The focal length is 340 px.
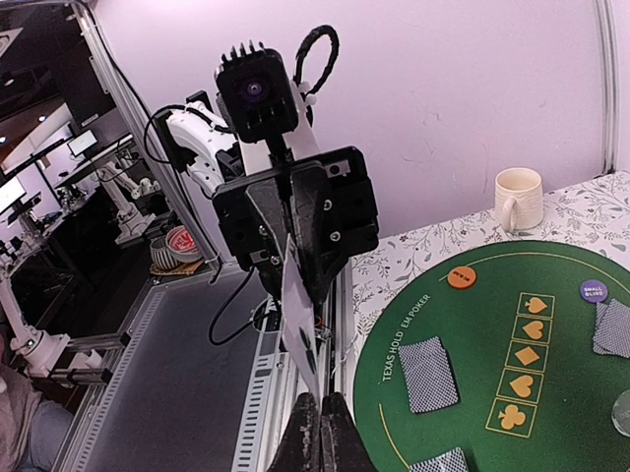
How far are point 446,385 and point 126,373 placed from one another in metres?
0.634

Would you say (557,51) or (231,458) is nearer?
(231,458)

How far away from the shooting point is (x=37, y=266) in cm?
248.2

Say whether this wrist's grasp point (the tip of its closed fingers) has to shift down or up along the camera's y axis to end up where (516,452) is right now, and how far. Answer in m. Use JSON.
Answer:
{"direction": "down", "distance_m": 0.192}

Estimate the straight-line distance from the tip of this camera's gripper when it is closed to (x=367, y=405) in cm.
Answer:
36.1

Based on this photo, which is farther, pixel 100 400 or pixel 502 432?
pixel 100 400

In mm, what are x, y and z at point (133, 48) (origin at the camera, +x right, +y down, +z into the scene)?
(-380, -385, 551)

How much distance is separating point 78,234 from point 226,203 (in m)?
3.891

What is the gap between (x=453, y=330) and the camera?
0.448 metres

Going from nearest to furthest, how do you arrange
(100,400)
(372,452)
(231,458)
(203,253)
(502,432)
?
(502,432), (372,452), (231,458), (100,400), (203,253)

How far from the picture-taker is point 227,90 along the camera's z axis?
0.532 ft

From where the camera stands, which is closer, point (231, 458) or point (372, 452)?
point (372, 452)

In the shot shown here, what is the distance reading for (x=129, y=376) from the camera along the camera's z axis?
0.598 m

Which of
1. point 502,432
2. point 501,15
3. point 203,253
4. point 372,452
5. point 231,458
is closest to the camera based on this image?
point 502,432

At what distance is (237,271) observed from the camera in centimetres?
78.0

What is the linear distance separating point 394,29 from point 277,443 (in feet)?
2.292

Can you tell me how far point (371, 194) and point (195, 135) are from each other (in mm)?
287

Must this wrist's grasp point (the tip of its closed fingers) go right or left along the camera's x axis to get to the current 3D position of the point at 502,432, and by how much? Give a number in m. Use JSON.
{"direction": "right", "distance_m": 0.213}

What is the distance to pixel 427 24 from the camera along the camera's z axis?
510 millimetres

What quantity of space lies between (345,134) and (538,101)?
42.8 centimetres

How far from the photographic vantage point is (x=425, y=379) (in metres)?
0.400

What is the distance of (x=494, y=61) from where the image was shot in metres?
0.533

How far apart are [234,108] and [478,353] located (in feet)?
1.373

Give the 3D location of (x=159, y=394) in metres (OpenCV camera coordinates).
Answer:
(-0.293, 0.301, 0.532)

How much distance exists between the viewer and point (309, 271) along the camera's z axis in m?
0.150

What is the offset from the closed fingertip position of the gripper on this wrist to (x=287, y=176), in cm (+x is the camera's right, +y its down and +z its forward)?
(-1.8, -8.6, 10.3)

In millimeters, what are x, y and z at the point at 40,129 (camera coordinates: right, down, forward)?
(-3428, -1303, 3050)
